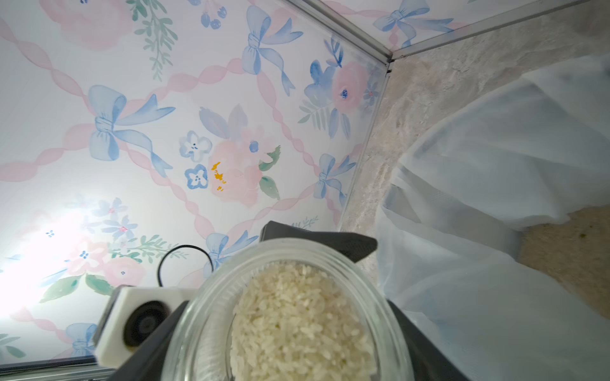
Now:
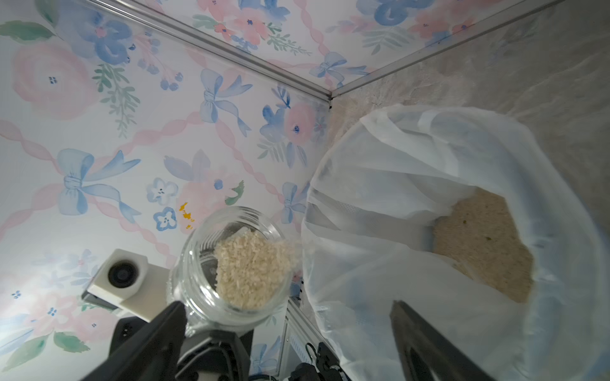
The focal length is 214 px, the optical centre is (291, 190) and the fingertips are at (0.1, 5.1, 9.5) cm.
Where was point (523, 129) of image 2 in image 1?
out of view
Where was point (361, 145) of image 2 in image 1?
[513, 116]
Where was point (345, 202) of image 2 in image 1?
[445, 191]
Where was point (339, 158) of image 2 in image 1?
[462, 130]
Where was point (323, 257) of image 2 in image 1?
[403, 255]
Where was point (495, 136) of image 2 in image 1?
out of view
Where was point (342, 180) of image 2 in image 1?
[454, 162]
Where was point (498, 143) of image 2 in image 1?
out of view
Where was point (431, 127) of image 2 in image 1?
out of view
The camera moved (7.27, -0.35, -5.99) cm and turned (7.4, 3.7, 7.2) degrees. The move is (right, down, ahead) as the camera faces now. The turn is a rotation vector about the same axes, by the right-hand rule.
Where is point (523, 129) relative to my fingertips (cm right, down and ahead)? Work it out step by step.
In image 1: out of view, so can't triangulate
Depth ≈ 15.1 cm
Right of the camera ≈ 16.4 cm
Down from the camera ≈ -4.0 cm
Offset = (right, down, depth) - fingertips = (16.4, -4.0, 15.1) - (0.1, 5.1, 9.5) = (16.3, -9.1, 5.6) cm
If I closed now, would that point be between the fingertips? no
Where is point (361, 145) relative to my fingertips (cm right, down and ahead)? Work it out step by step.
In image 1: (513, 116)
Lens distortion: small
Without the rotation = (513, 116) rotated by (-7.4, -3.7, -7.2) degrees = (470, 126)
Shift in x = 470 - 361 = 109 px
Pixels from centre = 470 - 291 = 179 px
Depth = (focal length × move right - pixels from centre × move ahead) / shift = (214 × 7.27 - 179 × (-5.99)) / 109 = (1555.78 - (-1072.21)) / 109 = 2627.99 / 109 = 24.1 cm
Right of the camera ≈ 7.9 cm
Down from the camera ≈ -4.7 cm
Offset = (right, down, depth) - fingertips = (7.9, -4.7, 24.1) - (0.1, 5.1, 9.5) = (7.8, -9.8, 14.6) cm
If I closed now, would that point be between the fingertips? no
